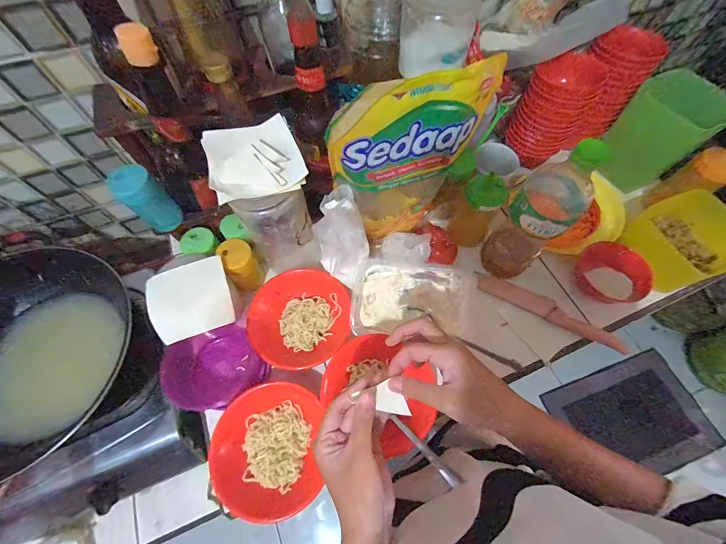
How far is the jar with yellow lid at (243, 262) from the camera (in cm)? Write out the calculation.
Opposite edges: (228, 239), (254, 292)
True size ≈ 9.0 cm
Size in pixels = sqrt((254 - 228)^2 + (292 - 239)^2) = 59 px
Focal length ≈ 320 px
Depth = focal length * true size / size in pixels = 320 * 9.0 / 59 = 48.8 cm
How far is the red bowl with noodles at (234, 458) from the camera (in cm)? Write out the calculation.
Opposite edges: (268, 382), (268, 524)
True size ≈ 18.0 cm
Size in pixels = 524 - 382 = 142 px
Depth = focal length * true size / size in pixels = 320 * 18.0 / 142 = 40.6 cm
